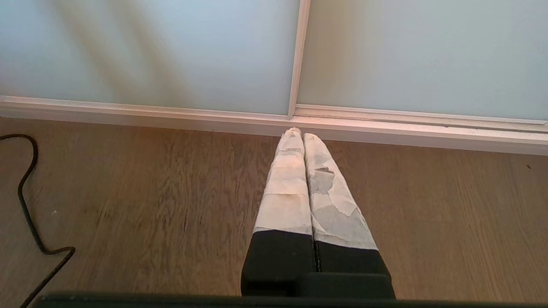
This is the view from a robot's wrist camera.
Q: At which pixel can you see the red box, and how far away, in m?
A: Red box not found
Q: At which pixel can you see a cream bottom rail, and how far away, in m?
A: 385,128, 0.734 m
